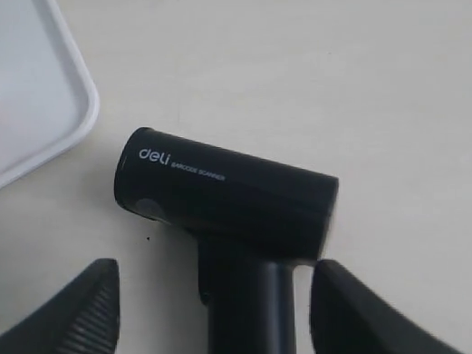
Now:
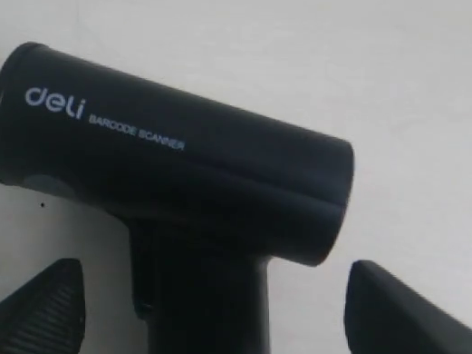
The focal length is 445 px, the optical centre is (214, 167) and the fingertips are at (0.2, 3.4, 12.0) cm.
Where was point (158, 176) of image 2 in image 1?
[209, 197]
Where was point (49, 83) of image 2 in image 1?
[152, 146]
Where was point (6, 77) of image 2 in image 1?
[130, 145]
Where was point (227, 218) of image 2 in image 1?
[251, 225]
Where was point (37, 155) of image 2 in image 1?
[143, 187]
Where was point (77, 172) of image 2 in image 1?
[164, 196]
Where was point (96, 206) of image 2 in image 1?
[174, 221]
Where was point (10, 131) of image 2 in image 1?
[130, 173]
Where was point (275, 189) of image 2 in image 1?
[281, 204]
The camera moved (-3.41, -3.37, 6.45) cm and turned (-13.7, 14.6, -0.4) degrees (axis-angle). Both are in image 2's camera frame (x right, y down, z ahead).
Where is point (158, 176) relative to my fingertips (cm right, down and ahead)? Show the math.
Match in image 1: (209, 197)
Lens distortion: small
Corrected for the turn = (209, 197) rotated by (13.7, -14.6, 0.4) degrees = (91, 88)
Parallax in y = 88 - 176 = -88 px
Pixels from centre = 88 - 167 = -79 px
Depth = (focal length · move down - pixels from centre · move ahead) / parallax = (445 · (-3.37) - (-79) · 6.45) / (-88) = (-1499.65 - (-509.55)) / (-88) = -990.1 / (-88) = 11.3 cm
Right of the camera = (x - centre x) · depth / focal length = (158 - 214) · 11.3 / 445 = -1.4 cm
Down from the camera = (y - centre y) · depth / focal length = (176 - 167) · 11.3 / 445 = 0.2 cm
From the fingertips = (right, down, depth) - fingertips = (-1.4, 0.2, 11.3) - (0.2, 3.4, 12.0) = (-1.6, -3.2, -0.7) cm
Would the fingertips close on that exact spot? no
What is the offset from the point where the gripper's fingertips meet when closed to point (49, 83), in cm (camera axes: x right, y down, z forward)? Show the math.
Match in image 1: (152, 146)
Lens distortion: small
Corrected for the turn = (152, 146) rotated by (13.7, -14.6, 0.4) degrees = (24, 29)
Parallax in y = 29 - 83 = -54 px
Pixels from centre = 29 - 167 = -138 px
Depth = (focal length · move down - pixels from centre · move ahead) / parallax = (445 · (-3.37) - (-138) · 6.45) / (-54) = (-1499.65 - (-890.1)) / (-54) = -609.55 / (-54) = 11.3 cm
Right of the camera = (x - centre x) · depth / focal length = (49 - 214) · 11.3 / 445 = -4.2 cm
Down from the camera = (y - centre y) · depth / focal length = (83 - 167) · 11.3 / 445 = -2.1 cm
From the fingertips = (right, down, depth) - fingertips = (-4.2, -2.1, 11.3) - (0.2, 3.4, 12.0) = (-4.4, -5.5, -0.7) cm
Would the fingertips close on that exact spot? no
